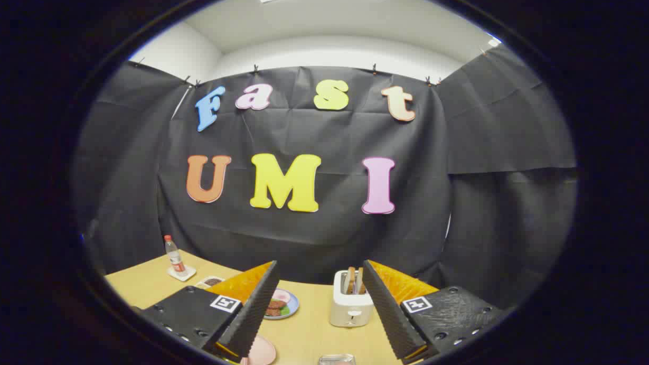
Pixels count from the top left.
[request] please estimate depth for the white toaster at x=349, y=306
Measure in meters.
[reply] Approximately 0.308 meters.
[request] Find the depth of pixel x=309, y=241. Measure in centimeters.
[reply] It's 73.5 centimeters away.
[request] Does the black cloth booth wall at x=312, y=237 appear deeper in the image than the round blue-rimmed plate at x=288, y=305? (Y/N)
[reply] Y
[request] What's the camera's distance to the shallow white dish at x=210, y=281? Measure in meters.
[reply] Roughly 0.450 meters from the viewpoint.
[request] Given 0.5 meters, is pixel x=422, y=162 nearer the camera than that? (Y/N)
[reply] N
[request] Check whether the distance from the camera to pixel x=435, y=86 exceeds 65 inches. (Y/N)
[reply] N
